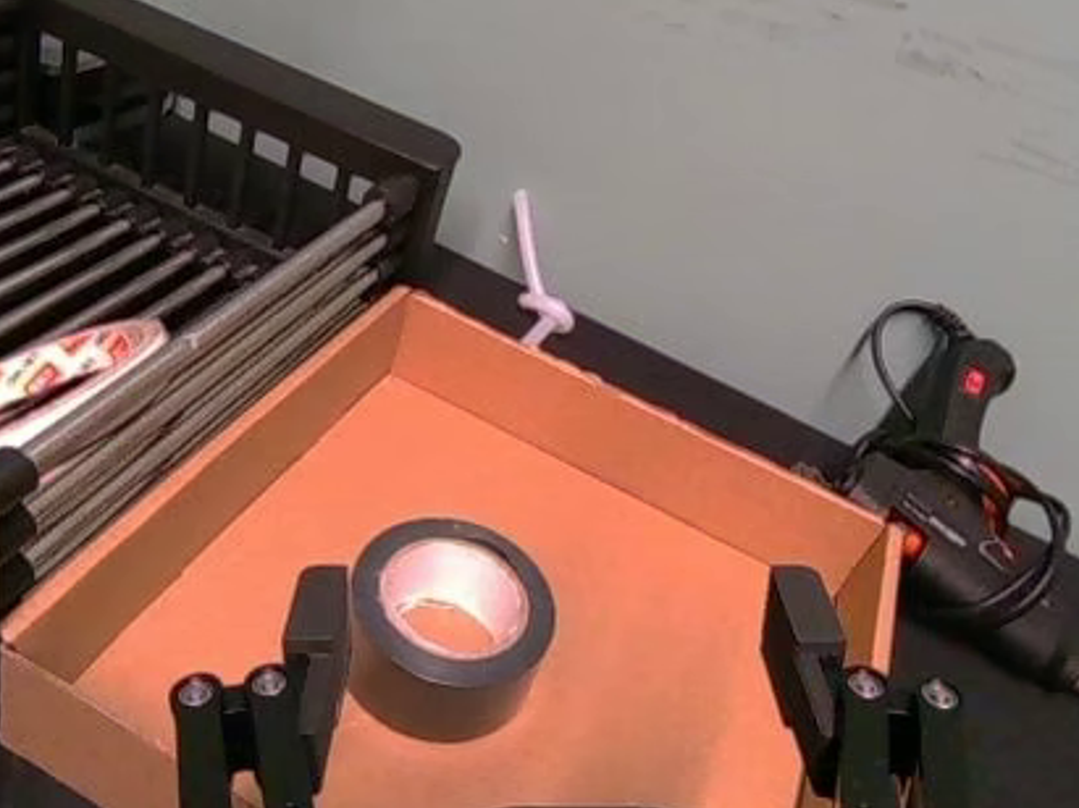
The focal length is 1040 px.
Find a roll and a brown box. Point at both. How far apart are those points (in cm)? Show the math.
Roll: pixel (455, 615), depth ≈ 31.7 cm
Brown box: pixel (655, 523), depth ≈ 38.0 cm
Difference across the image ≈ 7.1 cm
Depth difference = 38.0 - 31.7 = 6.3 cm
Total distance = sqrt(difference across the image^2 + depth difference^2) = sqrt(7.1^2 + 6.3^2) = 9.5 cm
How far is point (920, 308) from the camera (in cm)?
43.1
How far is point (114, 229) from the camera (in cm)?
42.2
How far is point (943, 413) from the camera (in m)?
0.39
